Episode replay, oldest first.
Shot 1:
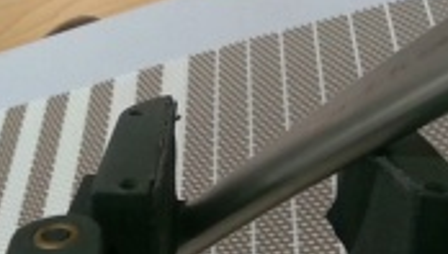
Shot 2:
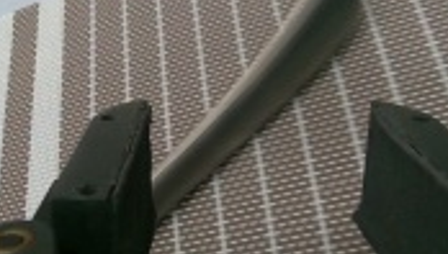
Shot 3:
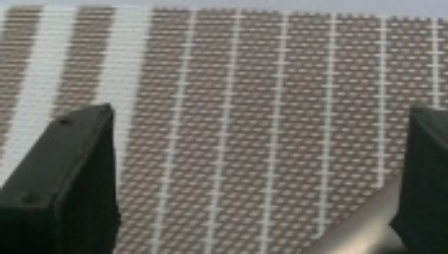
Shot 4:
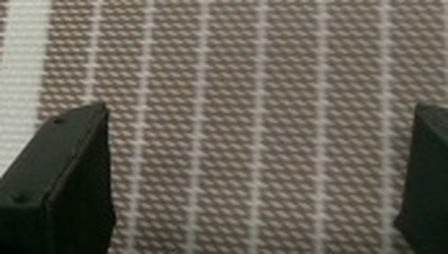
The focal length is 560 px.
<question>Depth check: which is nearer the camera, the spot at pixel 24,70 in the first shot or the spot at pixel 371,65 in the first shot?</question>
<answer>spot at pixel 371,65 in the first shot</answer>
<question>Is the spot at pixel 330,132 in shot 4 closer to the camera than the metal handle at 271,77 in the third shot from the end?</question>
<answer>yes</answer>
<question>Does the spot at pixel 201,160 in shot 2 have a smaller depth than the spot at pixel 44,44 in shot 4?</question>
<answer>no</answer>
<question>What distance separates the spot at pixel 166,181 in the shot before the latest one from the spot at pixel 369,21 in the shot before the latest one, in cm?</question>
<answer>6.8</answer>
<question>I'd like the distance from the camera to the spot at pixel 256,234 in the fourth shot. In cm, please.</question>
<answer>11.3</answer>
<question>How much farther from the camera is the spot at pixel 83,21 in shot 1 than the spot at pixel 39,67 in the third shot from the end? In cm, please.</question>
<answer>10.8</answer>
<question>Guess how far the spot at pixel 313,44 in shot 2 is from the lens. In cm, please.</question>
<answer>15.5</answer>
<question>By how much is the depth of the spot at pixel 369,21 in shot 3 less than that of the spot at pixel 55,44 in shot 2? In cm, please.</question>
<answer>5.0</answer>
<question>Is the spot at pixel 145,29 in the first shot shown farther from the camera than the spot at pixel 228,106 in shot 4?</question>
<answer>yes</answer>
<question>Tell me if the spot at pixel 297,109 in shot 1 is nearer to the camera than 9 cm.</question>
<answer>no</answer>
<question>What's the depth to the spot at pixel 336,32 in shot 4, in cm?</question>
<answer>11.9</answer>
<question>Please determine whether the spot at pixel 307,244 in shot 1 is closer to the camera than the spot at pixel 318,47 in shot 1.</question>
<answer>yes</answer>
